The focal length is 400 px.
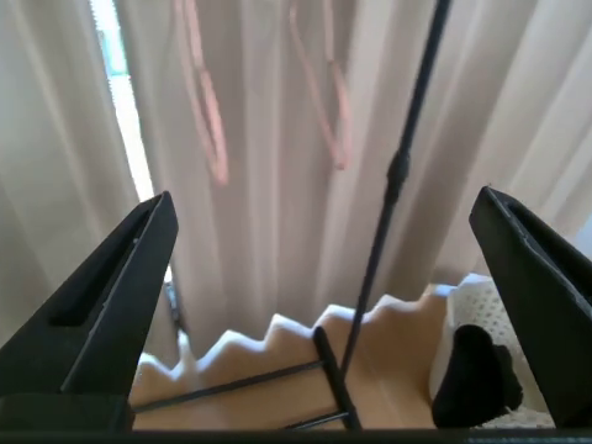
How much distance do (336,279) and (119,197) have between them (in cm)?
76.1

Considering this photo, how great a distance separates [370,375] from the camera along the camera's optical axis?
1292 millimetres

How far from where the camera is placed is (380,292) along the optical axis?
1.430 metres

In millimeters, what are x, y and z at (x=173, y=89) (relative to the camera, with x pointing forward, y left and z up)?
(710, 215, 233)

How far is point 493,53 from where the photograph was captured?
846 mm

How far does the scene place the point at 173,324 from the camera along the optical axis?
1.114m

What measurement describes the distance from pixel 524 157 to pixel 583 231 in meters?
0.565

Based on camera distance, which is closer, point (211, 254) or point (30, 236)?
point (30, 236)

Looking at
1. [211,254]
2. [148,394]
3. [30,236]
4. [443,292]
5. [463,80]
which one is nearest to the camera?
[30,236]

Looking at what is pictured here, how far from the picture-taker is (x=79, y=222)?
86.0cm

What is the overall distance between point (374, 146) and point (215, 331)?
72.7cm

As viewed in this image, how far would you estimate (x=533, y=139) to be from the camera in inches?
41.91

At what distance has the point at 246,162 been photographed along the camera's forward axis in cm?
82.6

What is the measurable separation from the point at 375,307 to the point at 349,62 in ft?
3.215

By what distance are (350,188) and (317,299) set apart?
0.402m

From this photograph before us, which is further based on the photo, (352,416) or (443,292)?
(443,292)

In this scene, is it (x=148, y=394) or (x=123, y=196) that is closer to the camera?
(x=123, y=196)

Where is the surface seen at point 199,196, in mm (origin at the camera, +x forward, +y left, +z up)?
(900, 215, 56)

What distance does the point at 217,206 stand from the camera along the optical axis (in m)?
0.945

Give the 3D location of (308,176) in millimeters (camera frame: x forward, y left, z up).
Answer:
(947, -30, 105)

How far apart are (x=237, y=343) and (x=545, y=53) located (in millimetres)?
1166

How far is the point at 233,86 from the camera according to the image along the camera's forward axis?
28.30 inches

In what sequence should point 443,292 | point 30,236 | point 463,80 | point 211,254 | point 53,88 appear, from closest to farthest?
point 53,88
point 30,236
point 463,80
point 211,254
point 443,292
